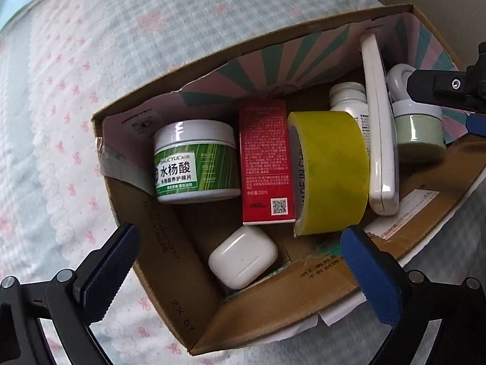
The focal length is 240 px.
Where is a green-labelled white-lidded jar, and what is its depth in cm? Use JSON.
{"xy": [195, 159], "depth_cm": 16.2}
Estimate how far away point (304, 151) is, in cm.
14.2
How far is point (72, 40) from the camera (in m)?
0.28
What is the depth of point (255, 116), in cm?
19.6
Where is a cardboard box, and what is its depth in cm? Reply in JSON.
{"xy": [180, 236], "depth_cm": 19.1}
